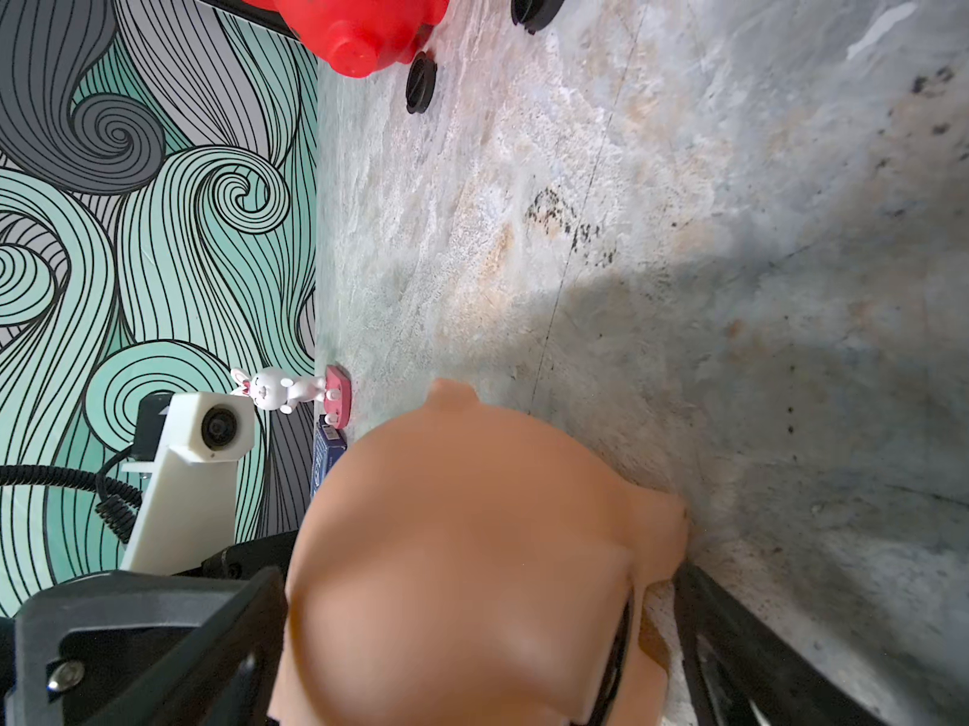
up or down, end-effector frame, gripper line to the red piggy bank, how far
Options: up 14.1 centimeters | down 14.1 centimeters
up 14.1 centimeters
What lateral offset separates the red piggy bank from the gripper's fingertips?
Options: right 7.0 centimeters | left 7.0 centimeters
left 7.0 centimeters
How far must I push the gripper forward so the fingertips line up with the red piggy bank?
Options: 6.2 centimeters | 12.1 centimeters | 3.2 centimeters | 23.5 centimeters
23.5 centimeters
